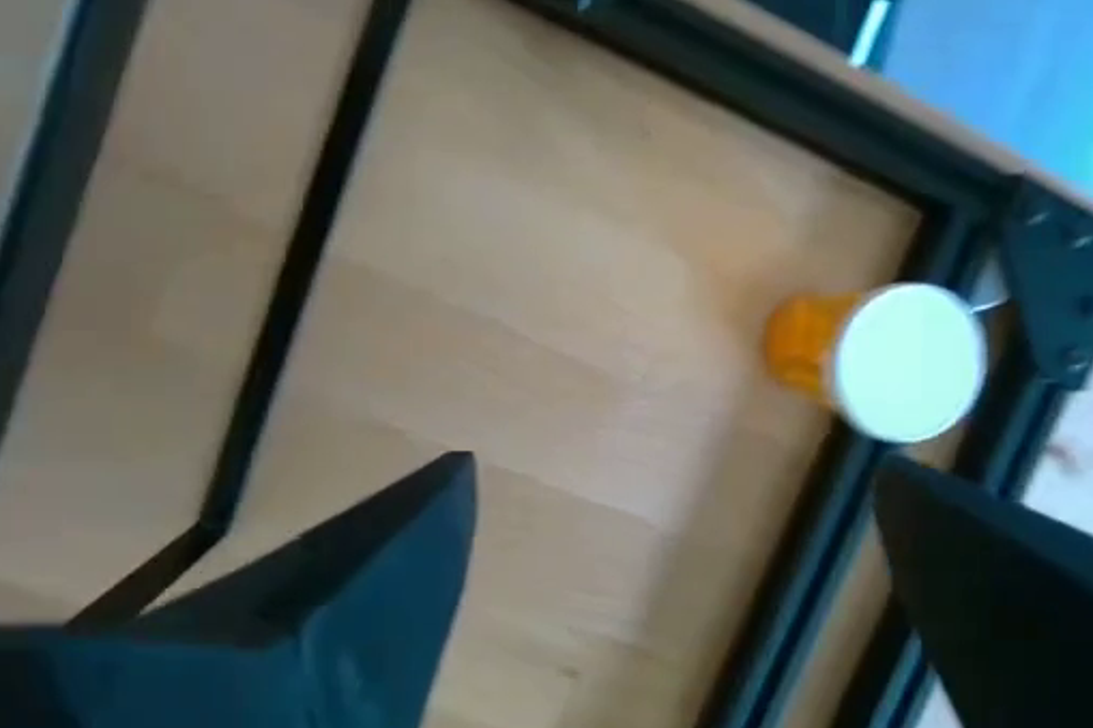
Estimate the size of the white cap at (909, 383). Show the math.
Real span: about 4.5 cm
Opposite edges: (909, 284), (909, 441)
Span in the image = 441 - 284 = 157 px
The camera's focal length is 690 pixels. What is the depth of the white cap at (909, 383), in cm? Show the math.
Depth = focal length * real span / span in the image = 690 * 4.5 / 157 = 19.8 cm
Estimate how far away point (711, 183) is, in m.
0.247
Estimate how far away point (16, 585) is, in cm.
22.2
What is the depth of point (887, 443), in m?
0.251
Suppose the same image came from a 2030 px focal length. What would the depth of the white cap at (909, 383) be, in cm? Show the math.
Depth = focal length * real span / span in the image = 2030 * 4.5 / 157 = 58.2 cm
